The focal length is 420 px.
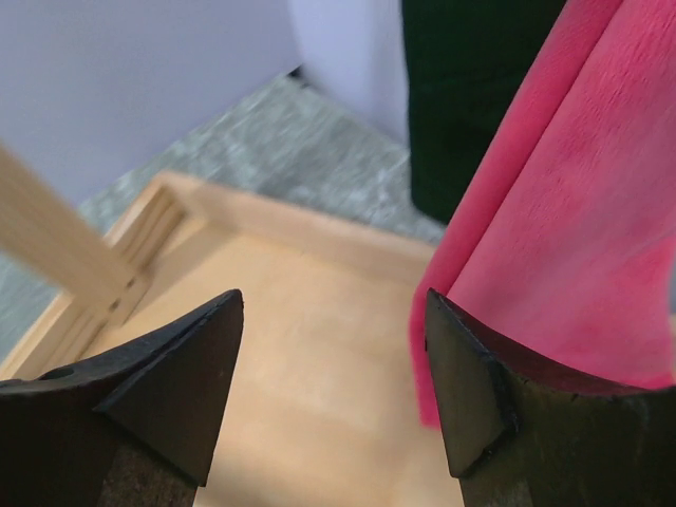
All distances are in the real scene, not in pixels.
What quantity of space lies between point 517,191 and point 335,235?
196 millimetres

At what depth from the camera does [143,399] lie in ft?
0.255

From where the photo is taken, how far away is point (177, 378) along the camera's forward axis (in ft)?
0.307

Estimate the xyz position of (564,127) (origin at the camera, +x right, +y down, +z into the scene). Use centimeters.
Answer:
(8.0, -4.6, 15.2)

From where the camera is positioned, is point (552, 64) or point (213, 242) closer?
point (552, 64)

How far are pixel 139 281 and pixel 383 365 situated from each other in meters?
0.224

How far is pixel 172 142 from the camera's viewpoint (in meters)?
0.491

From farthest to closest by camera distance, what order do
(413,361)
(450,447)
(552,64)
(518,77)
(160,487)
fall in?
(413,361)
(518,77)
(552,64)
(450,447)
(160,487)

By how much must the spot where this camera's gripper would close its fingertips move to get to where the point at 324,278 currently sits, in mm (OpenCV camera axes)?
(-14, 5, 221)

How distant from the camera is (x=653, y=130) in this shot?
5.61 inches

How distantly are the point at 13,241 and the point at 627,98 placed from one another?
0.330 m

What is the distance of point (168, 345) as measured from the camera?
0.307ft

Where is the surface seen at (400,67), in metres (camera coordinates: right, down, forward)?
(0.056, -0.191, 0.427)

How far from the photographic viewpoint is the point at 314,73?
0.546 metres

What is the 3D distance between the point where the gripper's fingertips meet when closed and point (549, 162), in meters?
0.102

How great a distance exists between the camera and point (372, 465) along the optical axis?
0.949ft

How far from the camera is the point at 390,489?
280 millimetres

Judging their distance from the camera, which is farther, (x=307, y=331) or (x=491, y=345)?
(x=307, y=331)

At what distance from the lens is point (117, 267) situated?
33.4 cm

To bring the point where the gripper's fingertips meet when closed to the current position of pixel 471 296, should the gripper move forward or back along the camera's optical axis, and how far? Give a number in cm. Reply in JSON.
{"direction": "forward", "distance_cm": 8.5}

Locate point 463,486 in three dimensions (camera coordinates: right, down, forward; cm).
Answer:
(2.8, 5.6, 9.9)

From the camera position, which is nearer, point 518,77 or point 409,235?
point 518,77

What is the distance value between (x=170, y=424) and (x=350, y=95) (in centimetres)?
48.0

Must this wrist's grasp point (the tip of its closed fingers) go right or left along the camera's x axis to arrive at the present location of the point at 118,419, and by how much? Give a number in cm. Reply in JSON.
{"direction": "left", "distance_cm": 3.3}

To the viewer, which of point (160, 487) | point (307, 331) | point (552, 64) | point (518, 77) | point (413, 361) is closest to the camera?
point (160, 487)

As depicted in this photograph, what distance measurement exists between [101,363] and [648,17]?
165 mm
